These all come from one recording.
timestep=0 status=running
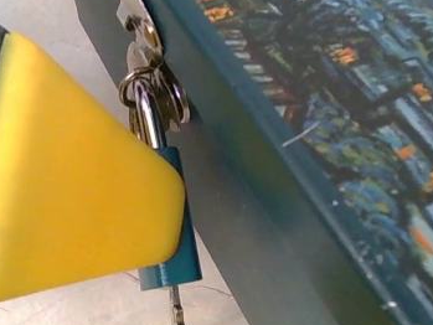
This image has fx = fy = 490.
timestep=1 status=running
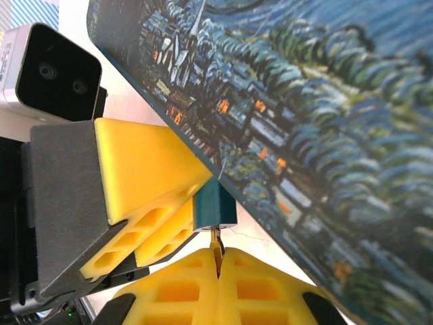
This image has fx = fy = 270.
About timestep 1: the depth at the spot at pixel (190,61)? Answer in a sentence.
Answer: From the lens, the spot at pixel (190,61) is about 0.071 meters away.
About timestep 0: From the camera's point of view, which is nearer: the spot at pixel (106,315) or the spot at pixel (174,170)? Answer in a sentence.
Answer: Of the spot at pixel (106,315) and the spot at pixel (174,170), the camera is closer to the spot at pixel (174,170).
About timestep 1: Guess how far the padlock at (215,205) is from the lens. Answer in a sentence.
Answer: From the lens, the padlock at (215,205) is about 0.088 meters away.
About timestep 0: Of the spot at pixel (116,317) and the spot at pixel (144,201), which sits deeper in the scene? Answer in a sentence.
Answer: Of the spot at pixel (116,317) and the spot at pixel (144,201), the more remote from the camera is the spot at pixel (116,317).
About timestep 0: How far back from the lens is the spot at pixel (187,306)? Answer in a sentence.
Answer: The scene depth at the spot at pixel (187,306) is 0.151 meters.
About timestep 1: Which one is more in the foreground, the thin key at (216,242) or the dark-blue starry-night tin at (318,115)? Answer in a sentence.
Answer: The nearer to the camera, of the thin key at (216,242) and the dark-blue starry-night tin at (318,115), is the dark-blue starry-night tin.
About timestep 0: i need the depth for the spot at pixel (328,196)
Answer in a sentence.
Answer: The spot at pixel (328,196) has a depth from the camera of 0.063 meters.
